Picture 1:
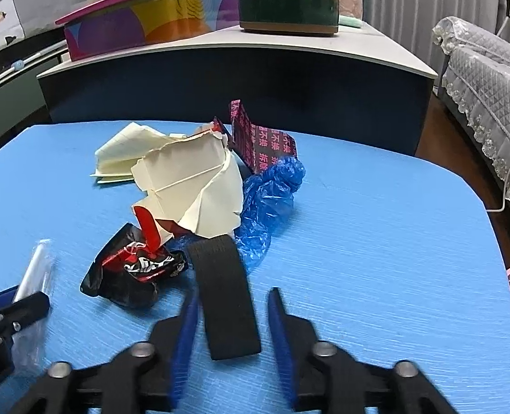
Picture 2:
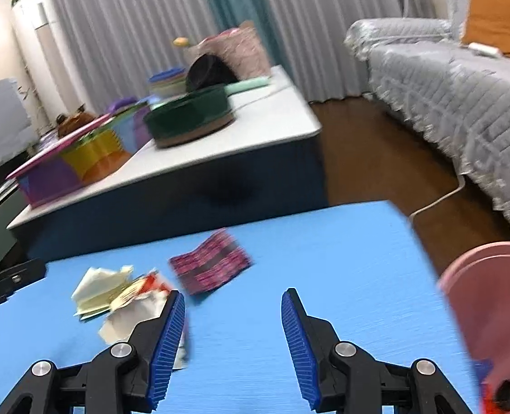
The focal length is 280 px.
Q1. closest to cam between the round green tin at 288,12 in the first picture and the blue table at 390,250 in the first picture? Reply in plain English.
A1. The blue table sits closer.

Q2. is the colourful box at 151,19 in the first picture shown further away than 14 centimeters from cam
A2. Yes.

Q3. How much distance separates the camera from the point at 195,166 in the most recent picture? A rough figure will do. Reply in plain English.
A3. Around 32 centimeters.

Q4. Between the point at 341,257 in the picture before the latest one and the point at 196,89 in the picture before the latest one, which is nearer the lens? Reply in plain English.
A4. the point at 341,257 in the picture before the latest one

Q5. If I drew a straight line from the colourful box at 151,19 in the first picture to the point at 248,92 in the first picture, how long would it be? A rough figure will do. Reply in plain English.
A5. My estimate is 17 centimeters.

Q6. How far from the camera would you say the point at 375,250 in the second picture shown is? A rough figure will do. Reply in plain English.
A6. Roughly 26 centimeters from the viewpoint.

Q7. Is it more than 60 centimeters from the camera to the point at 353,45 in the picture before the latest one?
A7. No.

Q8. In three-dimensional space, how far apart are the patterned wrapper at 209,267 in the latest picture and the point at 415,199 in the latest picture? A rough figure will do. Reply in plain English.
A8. Estimated: 77 centimeters.

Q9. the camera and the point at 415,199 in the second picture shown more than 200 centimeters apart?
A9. No.

